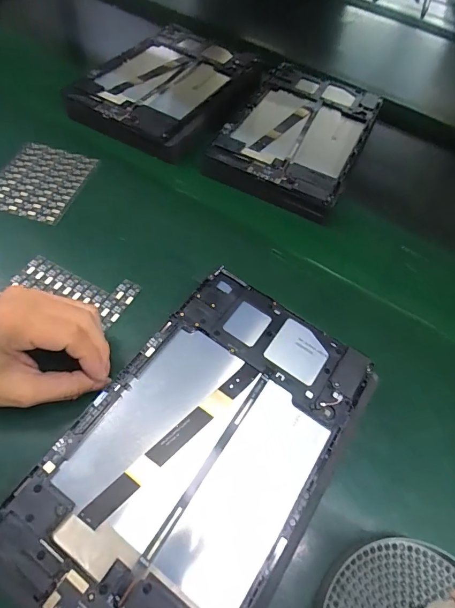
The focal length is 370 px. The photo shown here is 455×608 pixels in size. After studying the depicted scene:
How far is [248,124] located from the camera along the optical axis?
439 mm

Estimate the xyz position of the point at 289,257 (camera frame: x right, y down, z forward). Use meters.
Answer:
(0.060, -0.045, 0.361)

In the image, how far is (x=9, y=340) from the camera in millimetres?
220

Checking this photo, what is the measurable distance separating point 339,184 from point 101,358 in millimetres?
300

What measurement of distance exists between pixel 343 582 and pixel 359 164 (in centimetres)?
43.1

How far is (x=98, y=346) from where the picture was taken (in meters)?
0.257

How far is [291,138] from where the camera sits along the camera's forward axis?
1.410ft

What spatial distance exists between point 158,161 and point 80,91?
0.132m

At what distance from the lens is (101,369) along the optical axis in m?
0.255

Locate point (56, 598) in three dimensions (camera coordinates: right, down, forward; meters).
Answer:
(-0.091, 0.157, 0.199)

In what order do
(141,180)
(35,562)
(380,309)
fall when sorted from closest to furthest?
1. (35,562)
2. (380,309)
3. (141,180)

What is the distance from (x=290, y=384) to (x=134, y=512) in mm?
131

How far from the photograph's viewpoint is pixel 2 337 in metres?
0.218

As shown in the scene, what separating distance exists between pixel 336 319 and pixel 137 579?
23.2cm

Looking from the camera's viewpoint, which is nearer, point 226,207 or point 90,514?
point 90,514

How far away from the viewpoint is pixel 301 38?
0.913 metres

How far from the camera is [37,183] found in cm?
37.6

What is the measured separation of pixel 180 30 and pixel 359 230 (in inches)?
15.94

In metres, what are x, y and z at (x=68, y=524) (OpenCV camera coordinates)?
(-0.093, 0.128, 0.218)

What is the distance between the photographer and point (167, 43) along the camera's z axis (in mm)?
520

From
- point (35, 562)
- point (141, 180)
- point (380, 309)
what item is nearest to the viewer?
point (35, 562)

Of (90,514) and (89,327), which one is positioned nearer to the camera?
(90,514)

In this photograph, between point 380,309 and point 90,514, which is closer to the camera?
point 90,514
